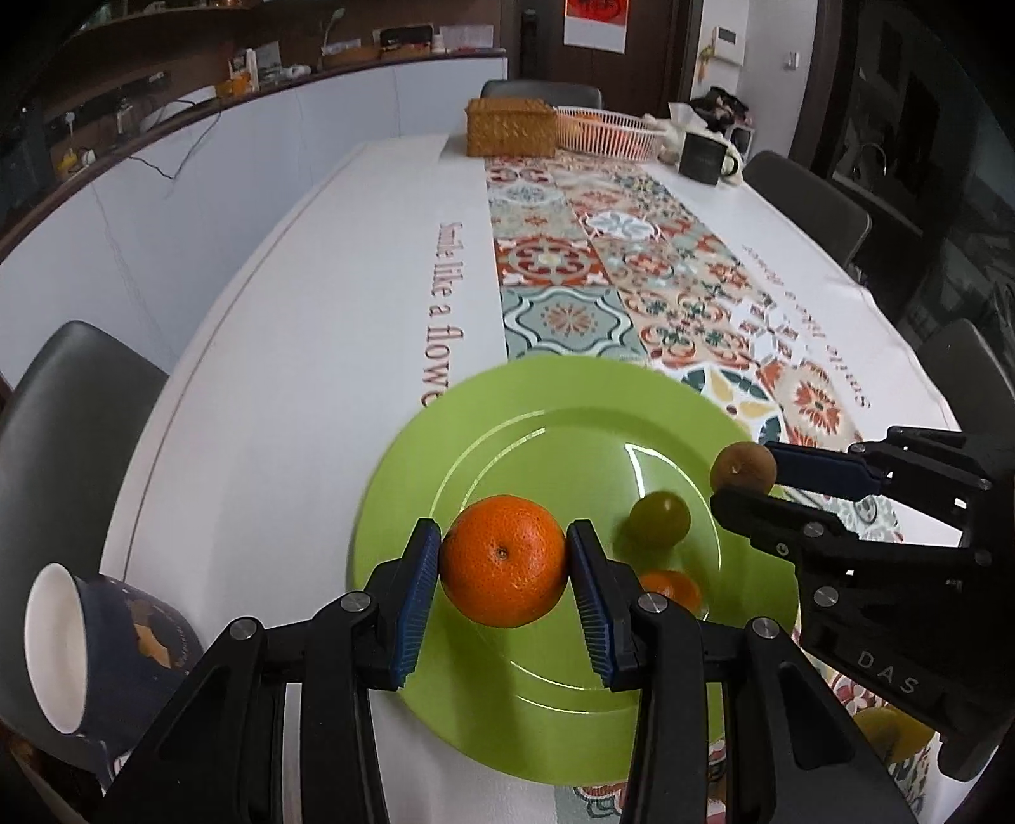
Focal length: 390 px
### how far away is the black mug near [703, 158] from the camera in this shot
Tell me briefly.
The camera is 52.7 cm from the black mug near [703, 158].

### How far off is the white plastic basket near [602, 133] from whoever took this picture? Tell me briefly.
Roughly 55.0 cm.

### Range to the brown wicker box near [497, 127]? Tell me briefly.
51.3 cm or so.

